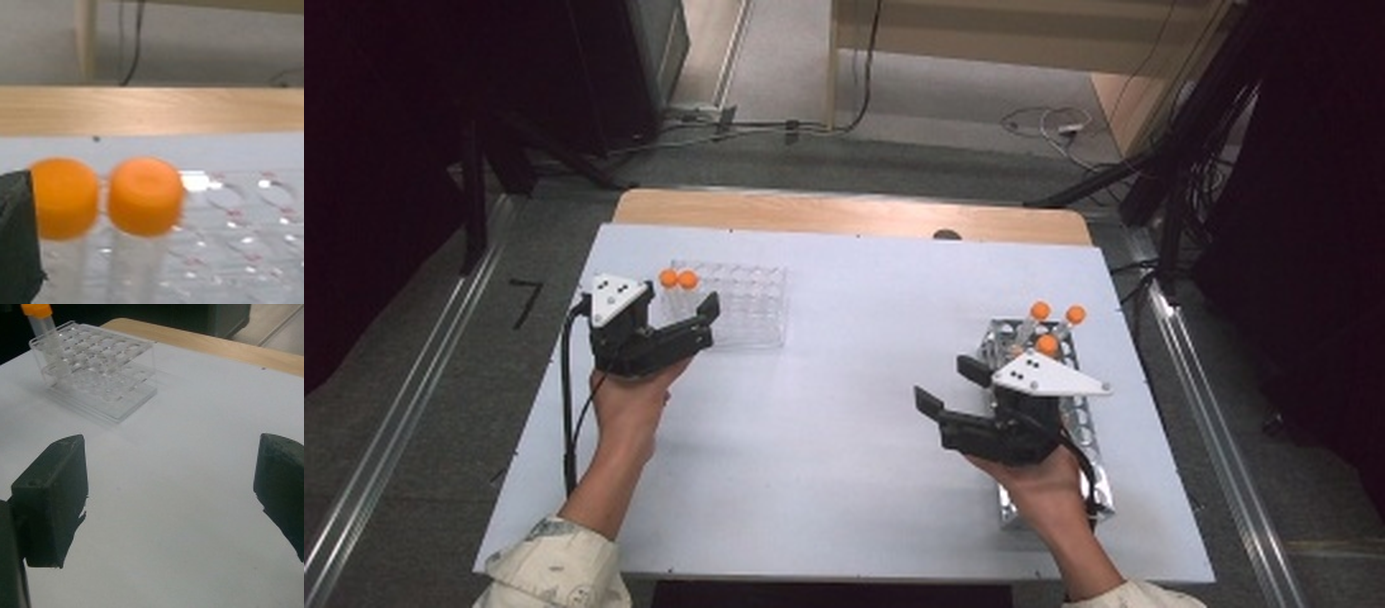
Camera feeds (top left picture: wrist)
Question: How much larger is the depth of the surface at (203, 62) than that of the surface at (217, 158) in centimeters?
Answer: The gap is 165.5 centimetres.

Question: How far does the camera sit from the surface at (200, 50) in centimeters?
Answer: The depth is 209.0 centimetres.

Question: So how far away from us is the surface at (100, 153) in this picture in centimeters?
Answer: It's about 34.7 centimetres away.

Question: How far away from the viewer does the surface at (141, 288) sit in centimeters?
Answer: Its depth is about 16.7 centimetres.

